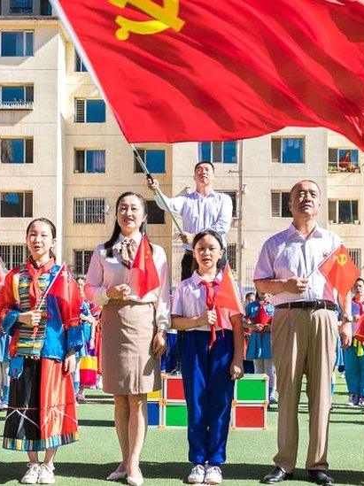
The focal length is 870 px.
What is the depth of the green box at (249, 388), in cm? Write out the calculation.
Endpoints: (234, 389), (268, 389)
Actual size ≈ 36.7 cm
Size in the image = 268 - 234 = 34 px
Depth = focal length * actual size / size in the image = 870 * 36.7 / 34 = 939.1 cm
